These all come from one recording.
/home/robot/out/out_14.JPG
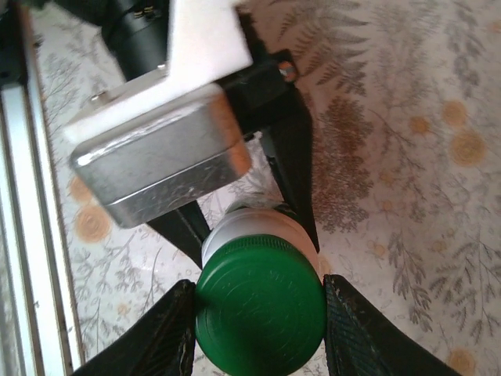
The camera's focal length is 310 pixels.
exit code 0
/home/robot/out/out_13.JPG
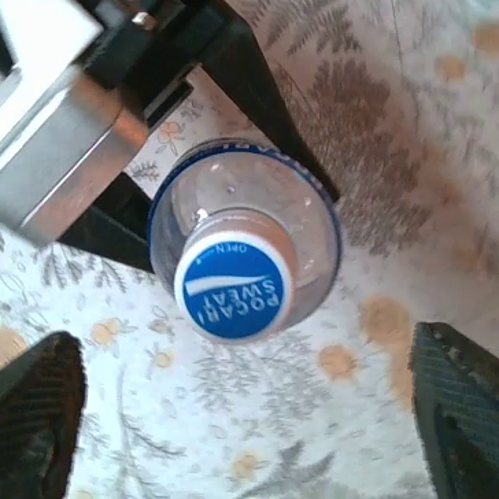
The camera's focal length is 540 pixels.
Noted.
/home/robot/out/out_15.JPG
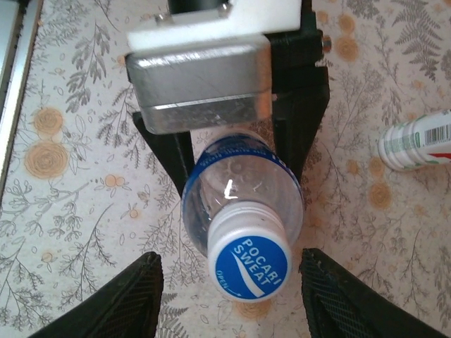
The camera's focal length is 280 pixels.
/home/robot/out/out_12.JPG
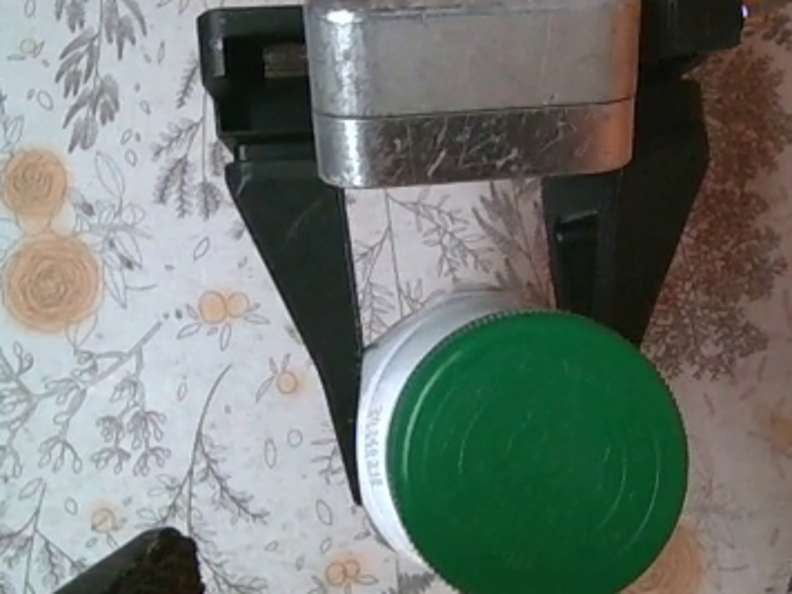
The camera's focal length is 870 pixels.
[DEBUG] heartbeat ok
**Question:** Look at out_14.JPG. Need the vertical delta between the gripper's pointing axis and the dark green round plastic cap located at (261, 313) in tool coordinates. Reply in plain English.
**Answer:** The dark green round plastic cap located at (261, 313) is 0.1cm down.

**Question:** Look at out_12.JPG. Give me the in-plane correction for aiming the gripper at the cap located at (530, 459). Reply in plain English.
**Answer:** Approximately 0.4cm to the right and 0.0cm up.

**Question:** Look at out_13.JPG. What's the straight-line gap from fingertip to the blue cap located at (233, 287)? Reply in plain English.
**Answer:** Close to 3.1cm.

